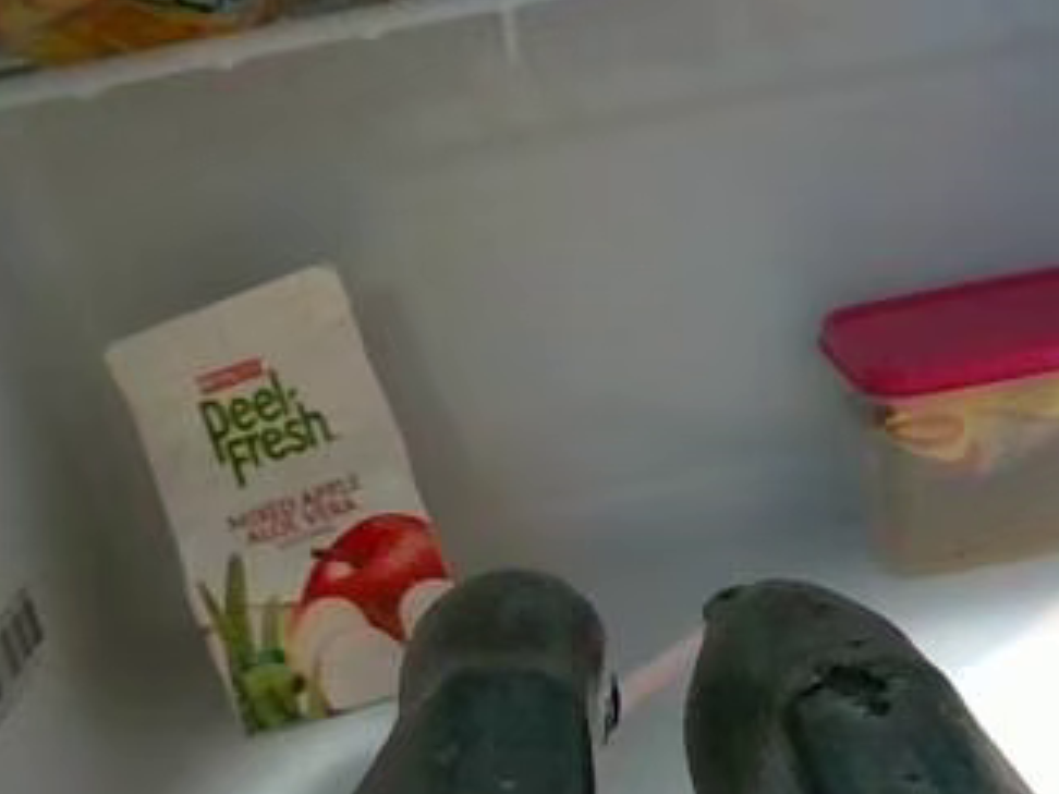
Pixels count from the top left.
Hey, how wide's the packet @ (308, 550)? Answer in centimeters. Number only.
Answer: 6.9
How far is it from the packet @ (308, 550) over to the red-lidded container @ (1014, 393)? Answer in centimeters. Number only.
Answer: 21.1
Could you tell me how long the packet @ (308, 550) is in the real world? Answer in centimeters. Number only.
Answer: 12.2
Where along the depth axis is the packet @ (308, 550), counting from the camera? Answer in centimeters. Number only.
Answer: 37.9
